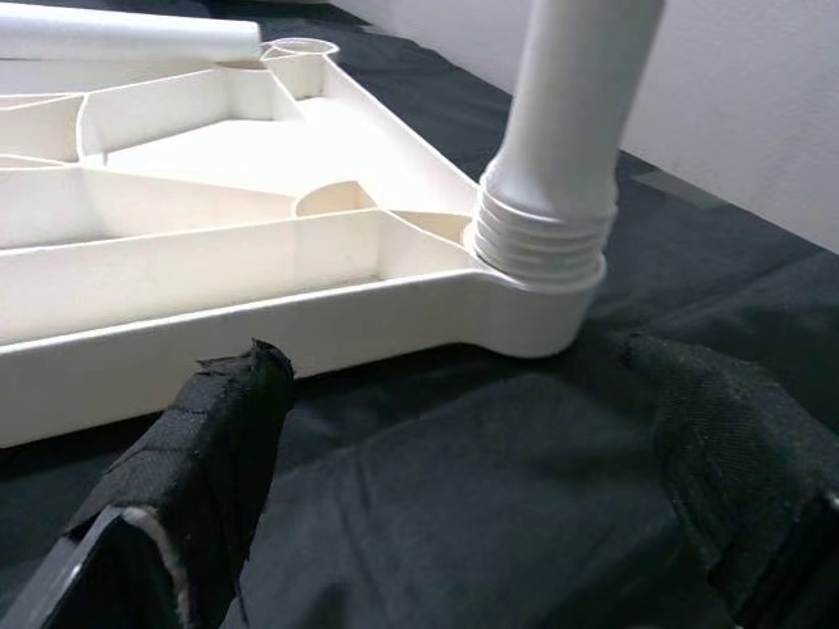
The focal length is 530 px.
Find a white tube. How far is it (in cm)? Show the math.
Location: (546, 212)
Endpoints: (509, 122), (617, 147)
Span in pixels = sqrt((617 - 509)^2 + (147 - 122)^2) = 111 px
Physical span ≈ 3.9 cm
Distance = focal length * physical span / span in pixels = 530 * 3.9 / 111 = 18.6 cm
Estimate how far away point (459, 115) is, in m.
0.490
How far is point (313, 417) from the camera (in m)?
0.189
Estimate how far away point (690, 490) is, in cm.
8.0
